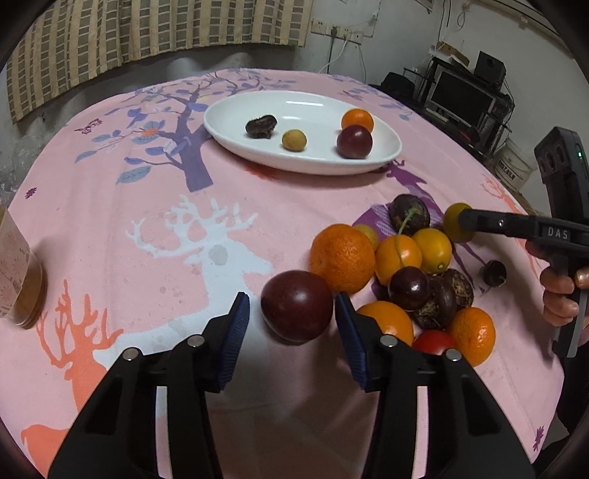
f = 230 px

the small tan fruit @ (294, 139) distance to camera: 8.8 in
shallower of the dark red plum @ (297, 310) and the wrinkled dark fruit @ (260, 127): the dark red plum
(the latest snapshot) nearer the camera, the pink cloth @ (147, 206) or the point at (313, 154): the pink cloth @ (147, 206)
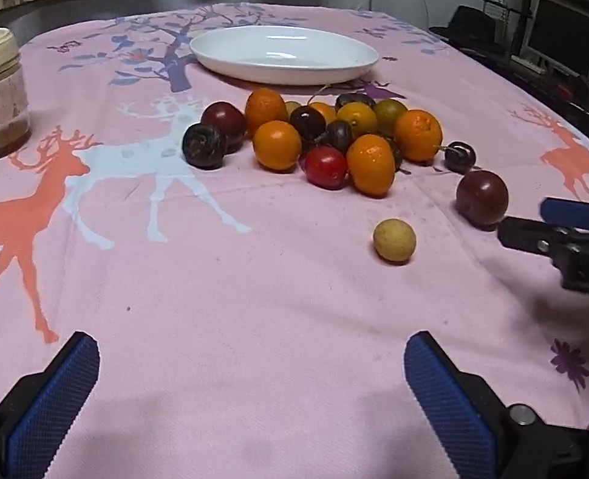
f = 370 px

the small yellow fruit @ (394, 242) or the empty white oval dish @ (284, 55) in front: the small yellow fruit
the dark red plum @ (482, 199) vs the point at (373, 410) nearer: the point at (373, 410)
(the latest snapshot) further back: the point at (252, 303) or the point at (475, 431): the point at (252, 303)
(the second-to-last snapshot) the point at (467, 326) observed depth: 4.0 in
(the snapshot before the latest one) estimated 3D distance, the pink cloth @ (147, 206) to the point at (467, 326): 10.2 in
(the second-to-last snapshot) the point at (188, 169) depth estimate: 8.0 in
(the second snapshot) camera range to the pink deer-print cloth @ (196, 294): 7.5 in
